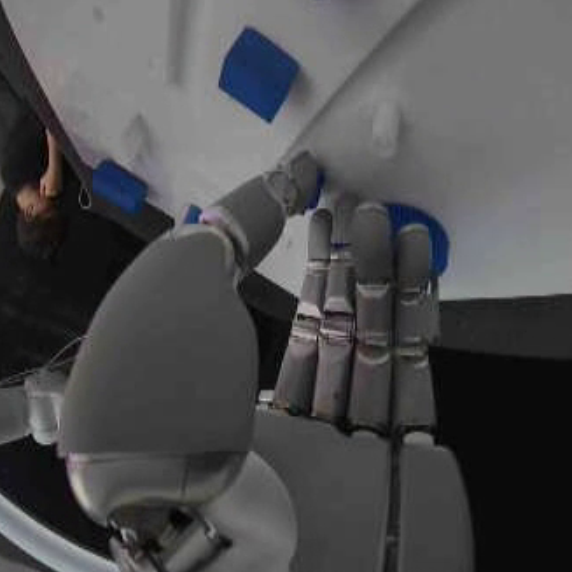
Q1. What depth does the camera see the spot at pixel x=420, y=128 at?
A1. I'd estimate 7.7 cm.

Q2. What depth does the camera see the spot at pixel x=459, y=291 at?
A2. I'd estimate 15.6 cm.

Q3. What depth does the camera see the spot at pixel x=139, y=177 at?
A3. I'd estimate 21.2 cm.

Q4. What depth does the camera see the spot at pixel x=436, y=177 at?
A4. I'd estimate 9.2 cm.

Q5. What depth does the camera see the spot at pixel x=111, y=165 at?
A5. I'd estimate 19.5 cm.

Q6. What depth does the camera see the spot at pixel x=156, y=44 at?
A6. I'd estimate 7.0 cm.

